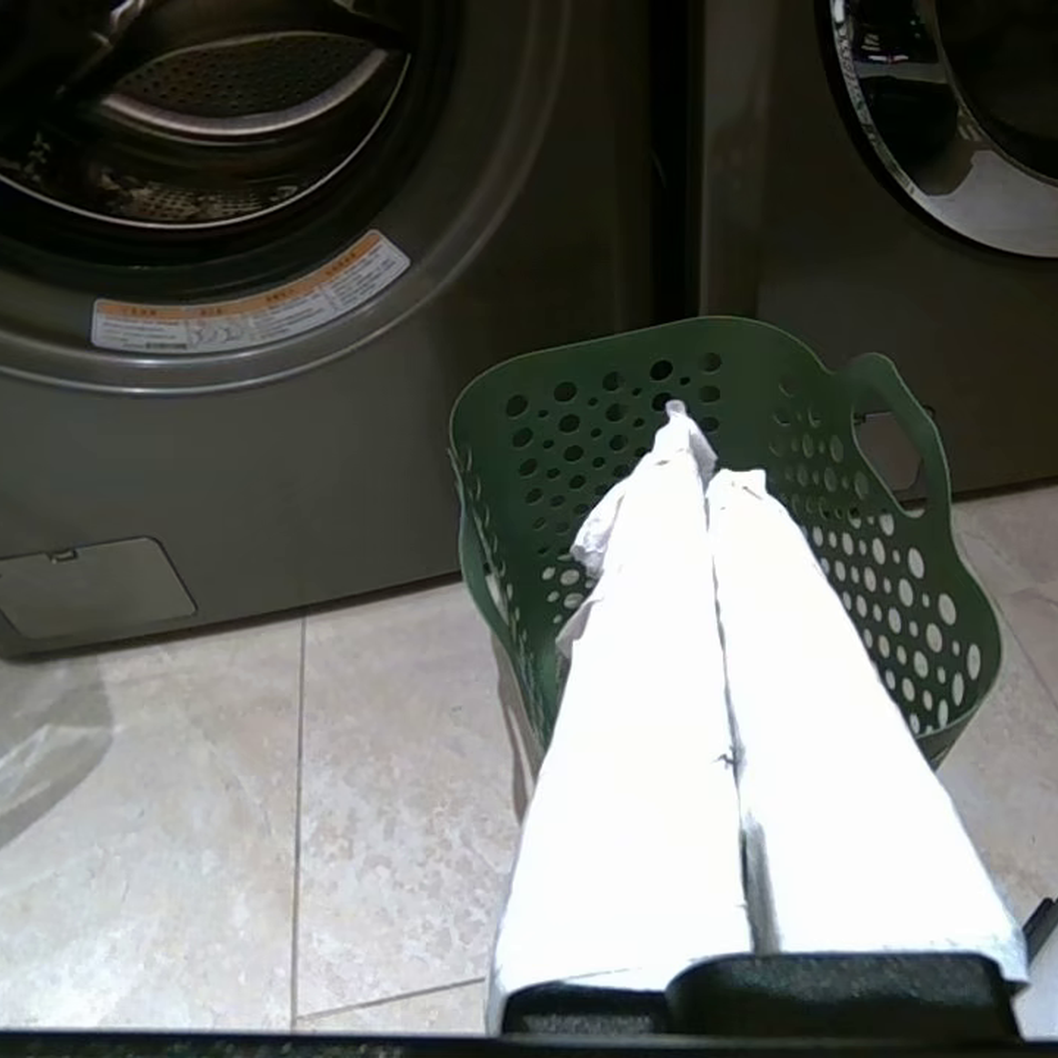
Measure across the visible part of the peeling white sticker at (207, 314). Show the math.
True size ~ 24.5 cm
Endpoints: (93, 343), (408, 264)
Apparent size = sqrt((408 - 93)**2 + (343 - 264)**2) = 325 px
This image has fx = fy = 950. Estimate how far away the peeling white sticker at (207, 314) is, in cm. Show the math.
Distance from the camera = focal length * true size / apparent size = 950 * 24.5 / 325 = 71.6 cm
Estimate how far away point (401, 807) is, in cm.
80.9
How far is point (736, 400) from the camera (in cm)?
78.8
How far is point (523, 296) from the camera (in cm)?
77.3
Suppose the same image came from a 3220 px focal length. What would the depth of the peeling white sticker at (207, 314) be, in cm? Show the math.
Distance from the camera = focal length * true size / apparent size = 3220 * 24.5 / 325 = 242.7 cm
